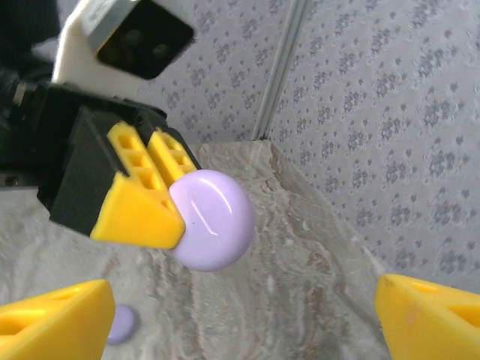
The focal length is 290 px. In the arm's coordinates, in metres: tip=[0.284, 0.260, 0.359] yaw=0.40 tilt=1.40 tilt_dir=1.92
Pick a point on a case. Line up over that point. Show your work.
Case: pixel (212, 219)
Going straight down, the gripper lands: below the picture
Error right in the picture ~ -0.010 m
Error up in the picture ~ 0.045 m
Picture right, in the arm's axes = (cos(yaw), sin(yaw)) = (cos(0.40), sin(0.40)) = (0.921, 0.389)
Picture up, in the arm's axes = (-sin(yaw), cos(yaw)) = (-0.389, 0.921)
Move = error right * picture right + error up * picture up = -0.010 * (0.921, 0.389) + 0.045 * (-0.389, 0.921) = (-0.027, 0.038) m
New position = tip + move = (0.284, 0.260) + (-0.027, 0.038) = (0.257, 0.298) m
Length of the move = sqrt((-0.027)**2 + 0.038**2) = 0.047 m
Lined up before the move (within 0.02 m)? 0.047 >= 0.02, so no
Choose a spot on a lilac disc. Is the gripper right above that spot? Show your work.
Lilac disc: pixel (121, 324)
Going straight down, the gripper lands: below the picture
Error right in the picture ~ -0.081 m
Error up in the picture ~ 0.147 m
Picture right, in the arm's axes = (cos(yaw), sin(yaw)) = (cos(0.40), sin(0.40)) = (0.921, 0.389)
Picture up, in the arm's axes = (-sin(yaw), cos(yaw)) = (-0.389, 0.921)
Move = error right * picture right + error up * picture up = -0.081 * (0.921, 0.389) + 0.147 * (-0.389, 0.921) = (-0.132, 0.104) m
New position = tip + move = (0.284, 0.260) + (-0.132, 0.104) = (0.152, 0.364) m
Length of the move = sqrt((-0.132)**2 + 0.104**2) = 0.168 m
Lined up (within 0.02 m)? 0.168 >= 0.02, so no
